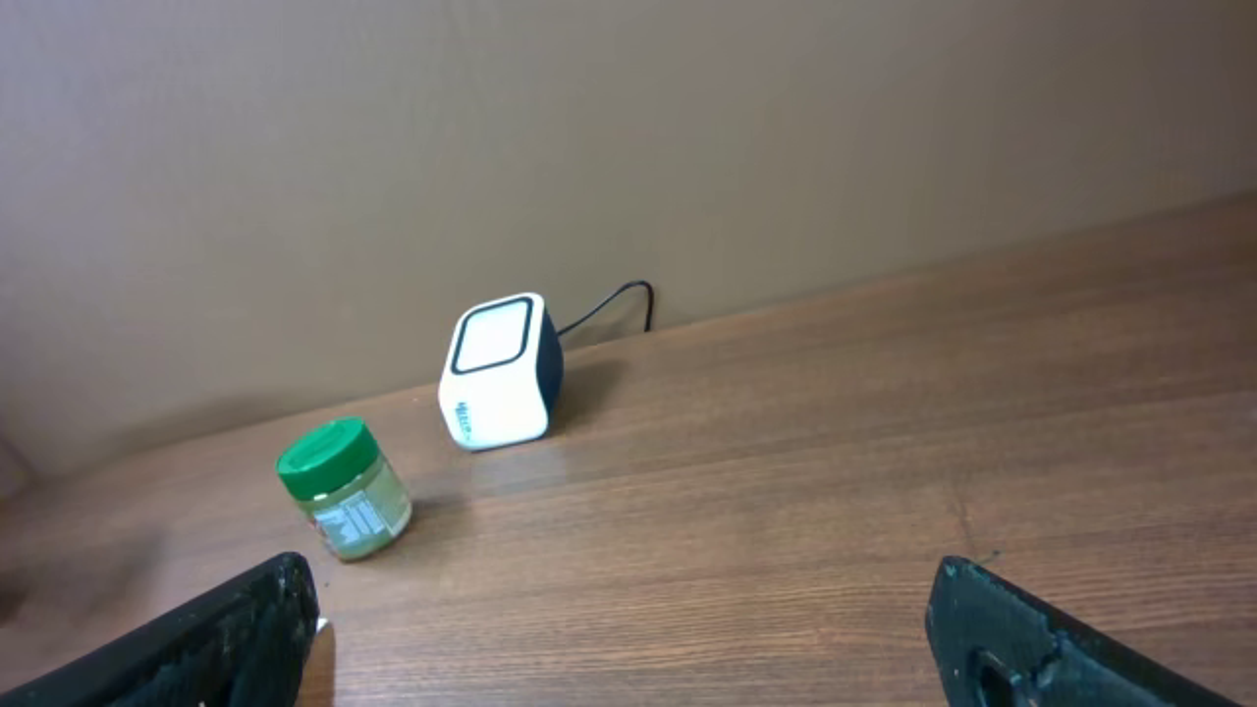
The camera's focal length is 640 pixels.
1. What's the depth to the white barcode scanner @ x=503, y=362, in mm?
523 millimeters
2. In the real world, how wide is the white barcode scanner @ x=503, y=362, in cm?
10.6 centimeters
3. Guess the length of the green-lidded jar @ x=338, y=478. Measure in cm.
9.6 centimeters
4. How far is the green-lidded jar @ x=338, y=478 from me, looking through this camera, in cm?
42.8 centimeters
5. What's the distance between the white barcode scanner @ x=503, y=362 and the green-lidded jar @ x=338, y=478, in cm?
15.4 centimeters
